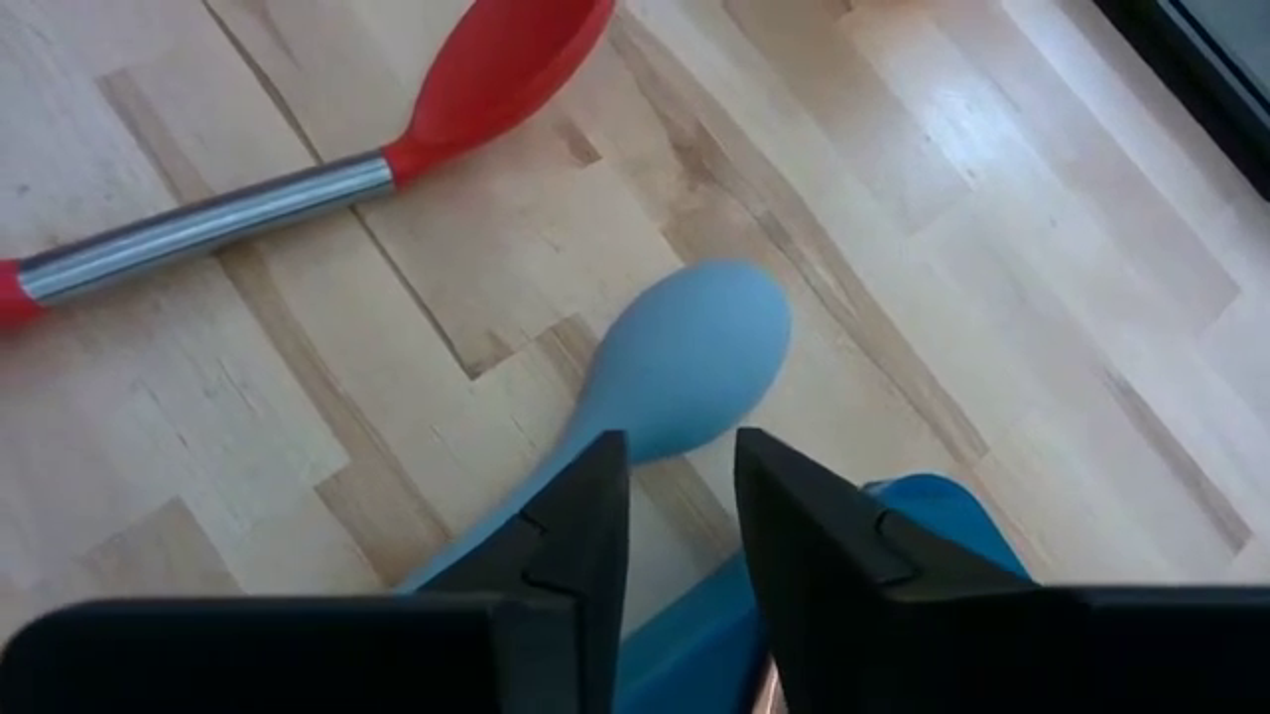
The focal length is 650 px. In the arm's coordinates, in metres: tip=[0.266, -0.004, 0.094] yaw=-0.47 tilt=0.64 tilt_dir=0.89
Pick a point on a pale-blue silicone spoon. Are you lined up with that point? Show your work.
Pale-blue silicone spoon: at (689, 356)
Spot straight below the gripper: (613, 498)
Error right in the image ~ 0.024 m
Error up in the image ~ 0.047 m
Image right, in the arm's axes = (cos(yaw), sin(yaw)) = (cos(-0.47), sin(-0.47)) = (0.892, -0.453)
Image up, in the arm's axes = (-sin(yaw), cos(yaw)) = (0.453, 0.892)
Move = error right * image right + error up * image up = 0.024 * (0.892, -0.453) + 0.047 * (0.453, 0.892) = (0.043, 0.031) m
Target = tip + move = (0.266, -0.004) + (0.043, 0.031) = (0.309, 0.027) m
Distance to move = sqrt(0.043**2 + 0.031**2) = 0.053 m
Lined up (within 0.02 m)? 0.053 >= 0.02, so no
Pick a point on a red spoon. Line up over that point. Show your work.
Red spoon: at (522, 40)
Spot straight below the gripper: (613, 498)
Error right in the image ~ -0.036 m
Error up in the image ~ 0.144 m
Image right, in the arm's axes = (cos(yaw), sin(yaw)) = (cos(-0.47), sin(-0.47)) = (0.892, -0.453)
Image up, in the arm's axes = (-sin(yaw), cos(yaw)) = (0.453, 0.892)
Move = error right * image right + error up * image up = -0.036 * (0.892, -0.453) + 0.144 * (0.453, 0.892) = (0.033, 0.145) m
Target = tip + move = (0.266, -0.004) + (0.033, 0.145) = (0.299, 0.141) m
Distance to move = sqrt(0.033**2 + 0.145**2) = 0.149 m
Lined up already (within 0.02 m)? 0.149 >= 0.02, so no
